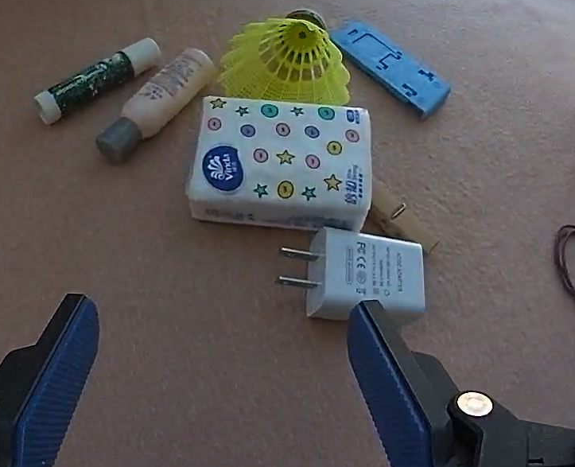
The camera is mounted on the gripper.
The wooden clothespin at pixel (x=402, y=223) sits 9.0 in from the camera.
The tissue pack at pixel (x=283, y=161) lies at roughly 7.8 in from the camera.
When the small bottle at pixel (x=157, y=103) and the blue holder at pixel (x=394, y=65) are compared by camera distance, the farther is the blue holder.
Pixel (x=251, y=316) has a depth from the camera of 8.0 in.
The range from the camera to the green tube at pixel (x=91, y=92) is 8.5 in.
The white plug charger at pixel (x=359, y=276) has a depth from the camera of 7.8 in.
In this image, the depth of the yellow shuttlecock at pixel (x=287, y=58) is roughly 8.5 in.
